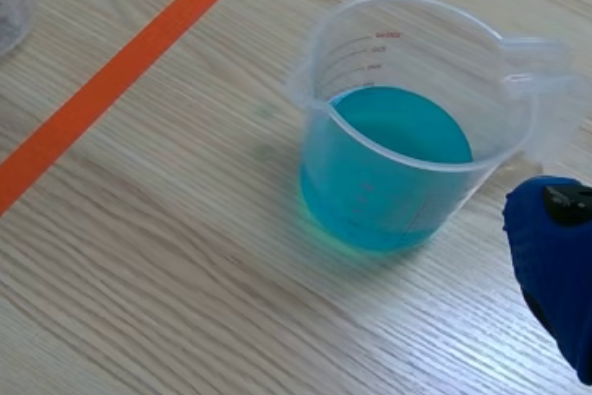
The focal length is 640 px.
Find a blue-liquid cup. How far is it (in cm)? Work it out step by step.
Location: (417, 96)
Endpoints: (302, 178), (504, 37)
Apparent size = √((504 − 302)² + (178 − 37)²) = 246 px
Actual size ≈ 10.7 cm
Depth = focal length × actual size ÷ apparent size = 640 × 10.7 ÷ 246 = 27.8 cm
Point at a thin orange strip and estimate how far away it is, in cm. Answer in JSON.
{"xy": [15, 174], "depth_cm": 30.8}
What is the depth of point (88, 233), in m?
0.297
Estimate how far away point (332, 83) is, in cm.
29.4
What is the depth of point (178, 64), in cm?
34.9
